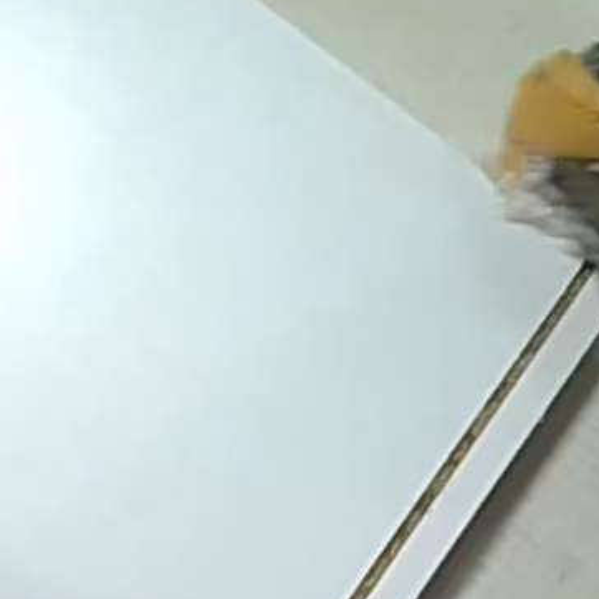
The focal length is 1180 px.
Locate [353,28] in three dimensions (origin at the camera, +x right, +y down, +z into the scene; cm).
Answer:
(2.0, -9.9, 43.2)

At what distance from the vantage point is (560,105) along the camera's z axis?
1.091ft

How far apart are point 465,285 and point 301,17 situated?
132 mm

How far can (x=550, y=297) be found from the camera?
0.36m

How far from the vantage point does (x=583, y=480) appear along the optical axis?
0.41 m

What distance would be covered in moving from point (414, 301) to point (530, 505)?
0.311ft

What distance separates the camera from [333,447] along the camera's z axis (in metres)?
0.35

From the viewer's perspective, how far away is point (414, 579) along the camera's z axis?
1.145 feet

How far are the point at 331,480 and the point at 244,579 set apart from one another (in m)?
0.04

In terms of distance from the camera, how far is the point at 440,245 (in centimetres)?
36.2

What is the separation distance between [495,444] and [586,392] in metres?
0.07

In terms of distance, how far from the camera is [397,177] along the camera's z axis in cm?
36.4

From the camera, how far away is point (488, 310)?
0.36 metres

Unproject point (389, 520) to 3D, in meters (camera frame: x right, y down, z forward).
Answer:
(0.027, 0.066, 0.351)

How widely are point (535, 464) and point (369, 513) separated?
8.2 centimetres

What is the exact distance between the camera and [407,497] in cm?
35.2

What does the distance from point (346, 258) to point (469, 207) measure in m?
0.04

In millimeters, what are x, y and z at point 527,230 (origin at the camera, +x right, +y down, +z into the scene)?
(71, -21, 362)
